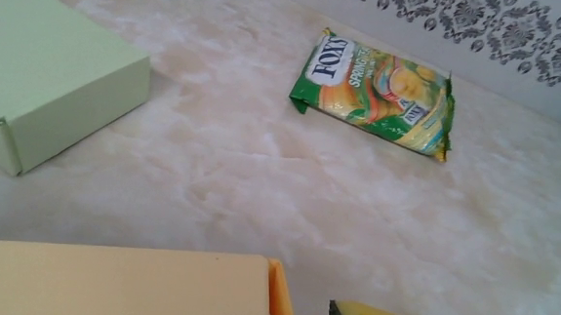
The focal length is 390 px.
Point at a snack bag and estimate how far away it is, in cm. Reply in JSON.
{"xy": [398, 99], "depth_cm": 33.6}
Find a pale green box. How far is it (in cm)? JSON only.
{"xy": [53, 77], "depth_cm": 22.2}
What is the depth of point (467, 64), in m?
0.454
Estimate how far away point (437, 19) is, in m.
0.434
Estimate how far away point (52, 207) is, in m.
0.214
